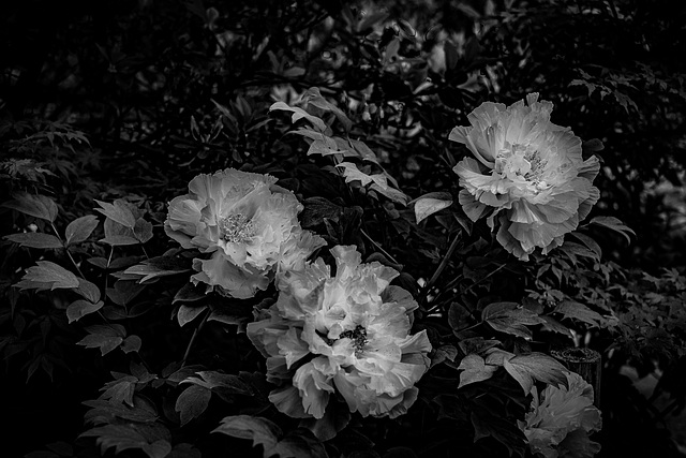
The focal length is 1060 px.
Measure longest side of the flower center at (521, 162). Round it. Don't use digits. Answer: Five centimetres
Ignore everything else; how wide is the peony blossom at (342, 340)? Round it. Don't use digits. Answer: Sixteen centimetres
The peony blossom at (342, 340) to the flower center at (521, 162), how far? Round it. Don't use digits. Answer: Twenty-six centimetres
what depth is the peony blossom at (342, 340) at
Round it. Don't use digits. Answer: Ninety-seven centimetres
